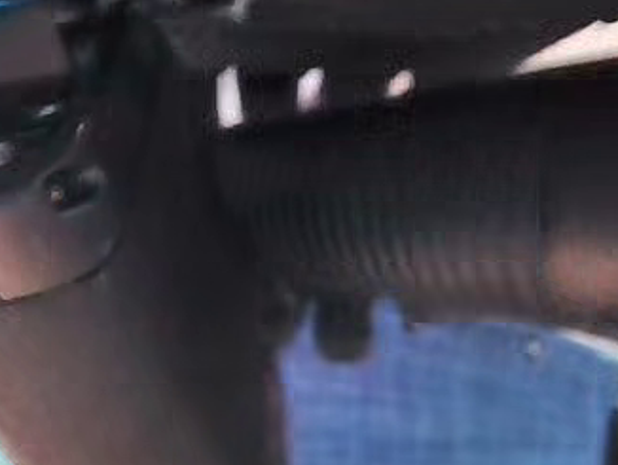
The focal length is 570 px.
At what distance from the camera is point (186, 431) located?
0.226ft

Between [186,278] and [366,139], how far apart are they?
26mm

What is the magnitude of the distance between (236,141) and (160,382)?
0.102 feet

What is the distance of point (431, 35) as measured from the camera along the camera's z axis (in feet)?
0.219

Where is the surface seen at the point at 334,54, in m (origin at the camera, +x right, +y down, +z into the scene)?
(0.003, -0.022, 0.072)

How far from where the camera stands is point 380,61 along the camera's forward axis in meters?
0.075

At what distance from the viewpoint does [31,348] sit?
0.198 feet

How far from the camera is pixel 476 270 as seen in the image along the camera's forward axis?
0.201 ft

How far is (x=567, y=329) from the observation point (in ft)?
0.201

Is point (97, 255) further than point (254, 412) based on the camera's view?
No

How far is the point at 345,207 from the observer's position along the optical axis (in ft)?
0.217

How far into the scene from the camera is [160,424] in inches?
2.64

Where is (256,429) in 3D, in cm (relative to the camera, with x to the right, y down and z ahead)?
(-0.7, 2.7, 7.7)

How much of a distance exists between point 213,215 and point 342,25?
2.6 centimetres

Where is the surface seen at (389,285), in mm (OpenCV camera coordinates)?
(9, 6, 68)

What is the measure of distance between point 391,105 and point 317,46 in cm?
1.1

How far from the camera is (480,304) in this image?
0.064 m
